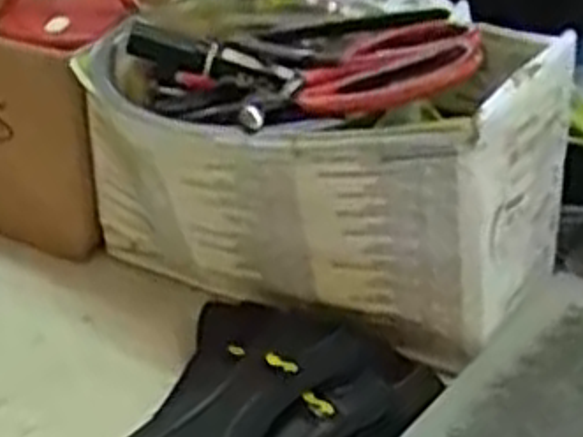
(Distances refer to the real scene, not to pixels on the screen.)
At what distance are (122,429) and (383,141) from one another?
20.4 centimetres

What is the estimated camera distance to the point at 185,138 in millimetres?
610

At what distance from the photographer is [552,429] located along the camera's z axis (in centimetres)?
57.6

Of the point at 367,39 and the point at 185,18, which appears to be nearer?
the point at 367,39

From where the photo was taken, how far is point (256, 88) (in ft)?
2.153

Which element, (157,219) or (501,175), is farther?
(157,219)

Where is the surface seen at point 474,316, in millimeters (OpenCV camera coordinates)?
(102, 54, 643)

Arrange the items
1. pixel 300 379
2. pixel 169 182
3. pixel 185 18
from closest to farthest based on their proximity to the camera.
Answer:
1. pixel 300 379
2. pixel 169 182
3. pixel 185 18

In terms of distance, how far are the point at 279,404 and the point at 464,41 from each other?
21.8 centimetres

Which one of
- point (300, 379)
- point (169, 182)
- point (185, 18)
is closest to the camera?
point (300, 379)

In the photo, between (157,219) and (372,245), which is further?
(157,219)

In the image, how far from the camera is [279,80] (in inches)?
25.94

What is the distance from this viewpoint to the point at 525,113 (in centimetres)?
61.2

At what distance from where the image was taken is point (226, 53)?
0.659 meters

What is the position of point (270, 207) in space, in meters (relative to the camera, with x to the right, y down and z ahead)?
(-0.012, -0.006, 0.628)

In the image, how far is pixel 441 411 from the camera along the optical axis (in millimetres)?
586

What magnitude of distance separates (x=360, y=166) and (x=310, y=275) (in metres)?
0.092

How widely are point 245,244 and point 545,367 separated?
181mm

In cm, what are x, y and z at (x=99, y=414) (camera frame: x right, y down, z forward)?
(-10.4, 10.7, 61.4)

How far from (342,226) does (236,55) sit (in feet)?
0.392

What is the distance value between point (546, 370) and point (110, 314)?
0.843ft

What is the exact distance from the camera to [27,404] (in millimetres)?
630

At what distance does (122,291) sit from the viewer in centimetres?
70.7
